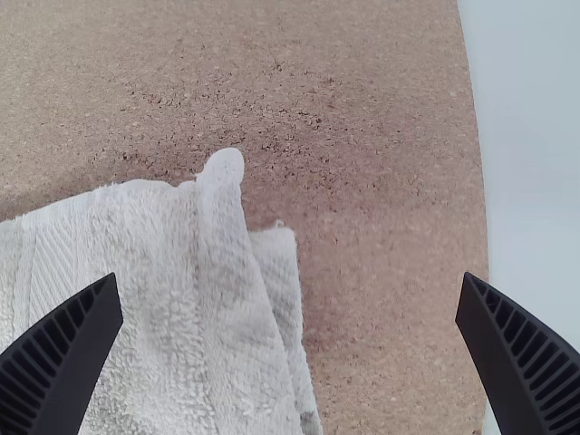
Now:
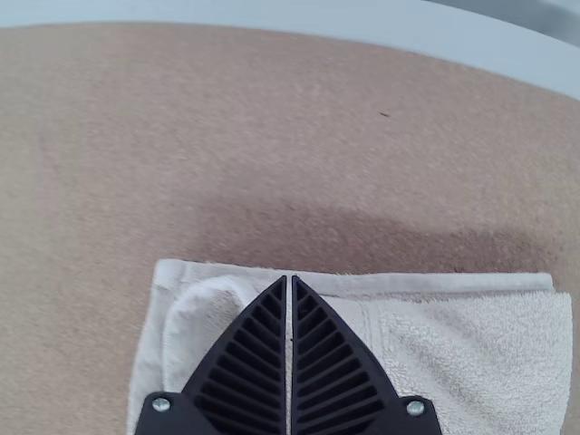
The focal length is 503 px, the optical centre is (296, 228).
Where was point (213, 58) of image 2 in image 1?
out of view
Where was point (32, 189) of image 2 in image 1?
out of view
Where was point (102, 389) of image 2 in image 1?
out of view
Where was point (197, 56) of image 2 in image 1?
out of view
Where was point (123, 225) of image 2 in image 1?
out of view
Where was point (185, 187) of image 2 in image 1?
out of view
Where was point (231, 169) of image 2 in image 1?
out of view
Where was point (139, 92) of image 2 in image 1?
out of view
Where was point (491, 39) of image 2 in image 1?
out of view
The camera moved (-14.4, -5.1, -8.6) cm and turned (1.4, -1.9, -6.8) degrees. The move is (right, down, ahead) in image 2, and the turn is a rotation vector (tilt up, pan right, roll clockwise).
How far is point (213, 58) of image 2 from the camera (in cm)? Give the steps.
Same point in image 1: out of view, so can't triangulate
Estimated depth ≈ 28.5 cm
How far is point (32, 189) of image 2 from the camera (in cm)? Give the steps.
Same point in image 1: out of view, so can't triangulate
Estimated depth ≈ 25.9 cm
